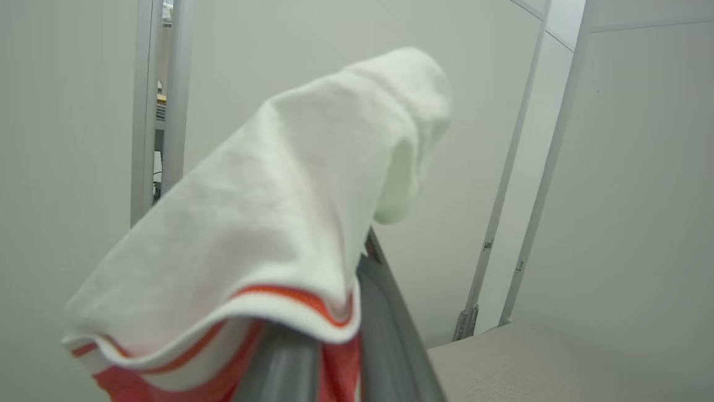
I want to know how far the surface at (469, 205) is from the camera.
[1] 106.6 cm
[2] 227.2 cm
1
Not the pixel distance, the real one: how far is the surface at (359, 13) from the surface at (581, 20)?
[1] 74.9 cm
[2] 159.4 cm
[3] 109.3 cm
1
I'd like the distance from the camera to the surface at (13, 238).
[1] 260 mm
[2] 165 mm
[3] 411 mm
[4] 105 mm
3
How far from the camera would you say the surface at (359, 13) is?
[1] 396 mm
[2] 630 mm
2
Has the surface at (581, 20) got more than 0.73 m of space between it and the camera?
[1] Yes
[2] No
1
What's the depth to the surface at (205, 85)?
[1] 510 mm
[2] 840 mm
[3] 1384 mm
1
